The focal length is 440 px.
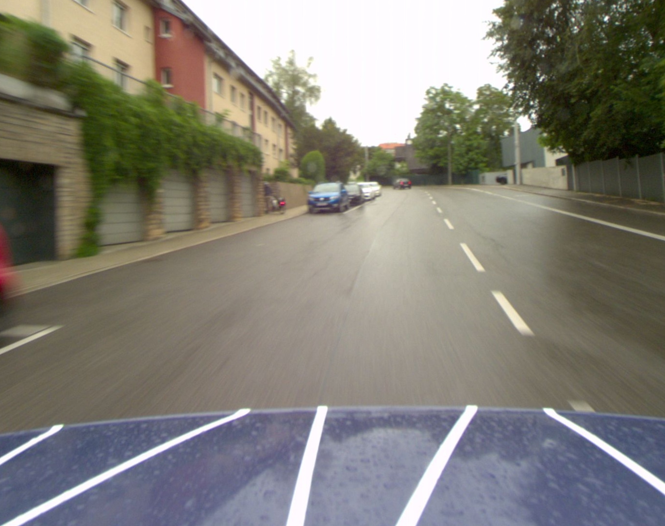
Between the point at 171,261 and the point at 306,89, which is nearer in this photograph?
the point at 171,261

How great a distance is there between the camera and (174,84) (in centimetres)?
2067

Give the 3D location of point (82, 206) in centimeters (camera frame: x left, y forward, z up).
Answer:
(564, 972, 128)

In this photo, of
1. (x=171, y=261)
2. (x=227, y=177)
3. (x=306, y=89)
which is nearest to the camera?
(x=171, y=261)

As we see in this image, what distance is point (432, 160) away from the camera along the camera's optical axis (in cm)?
6214

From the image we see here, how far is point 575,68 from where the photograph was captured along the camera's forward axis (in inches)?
603

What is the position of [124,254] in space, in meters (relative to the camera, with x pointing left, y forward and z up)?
(5.08, 10.73, 0.25)

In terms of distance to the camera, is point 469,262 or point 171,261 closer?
point 469,262

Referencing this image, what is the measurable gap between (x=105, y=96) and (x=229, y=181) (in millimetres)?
8162

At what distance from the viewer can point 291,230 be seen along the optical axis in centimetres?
1555

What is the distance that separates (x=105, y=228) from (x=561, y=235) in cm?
1169

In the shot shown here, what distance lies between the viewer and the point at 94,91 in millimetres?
9471

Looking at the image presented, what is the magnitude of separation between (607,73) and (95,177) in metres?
17.6

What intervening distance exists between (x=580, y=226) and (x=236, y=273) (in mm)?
10151

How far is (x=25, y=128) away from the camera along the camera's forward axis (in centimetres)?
814

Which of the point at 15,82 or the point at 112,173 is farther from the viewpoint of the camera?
the point at 112,173

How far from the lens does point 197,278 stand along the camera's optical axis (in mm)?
8097

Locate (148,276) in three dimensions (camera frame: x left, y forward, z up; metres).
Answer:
(3.47, 8.41, -0.22)

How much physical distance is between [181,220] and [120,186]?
3595mm

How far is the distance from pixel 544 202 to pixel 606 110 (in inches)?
258

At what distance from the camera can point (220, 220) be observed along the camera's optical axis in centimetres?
1725

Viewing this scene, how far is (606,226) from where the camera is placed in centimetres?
1285

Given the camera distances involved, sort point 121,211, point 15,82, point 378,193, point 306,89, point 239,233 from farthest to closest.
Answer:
point 306,89 > point 378,193 > point 239,233 > point 121,211 > point 15,82
